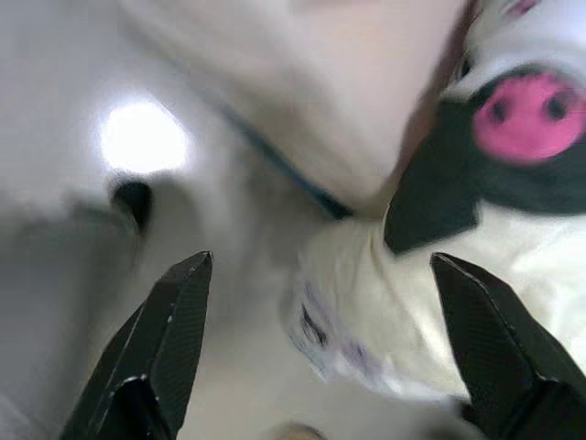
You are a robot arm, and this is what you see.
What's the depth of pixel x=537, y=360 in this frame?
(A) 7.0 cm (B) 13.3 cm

A

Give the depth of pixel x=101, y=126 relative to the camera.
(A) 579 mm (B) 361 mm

A

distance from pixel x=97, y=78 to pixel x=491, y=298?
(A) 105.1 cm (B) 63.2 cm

B

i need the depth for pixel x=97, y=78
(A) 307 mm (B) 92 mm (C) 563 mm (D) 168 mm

C

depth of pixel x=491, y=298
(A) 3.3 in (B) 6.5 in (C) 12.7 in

A

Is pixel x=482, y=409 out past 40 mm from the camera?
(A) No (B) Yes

B

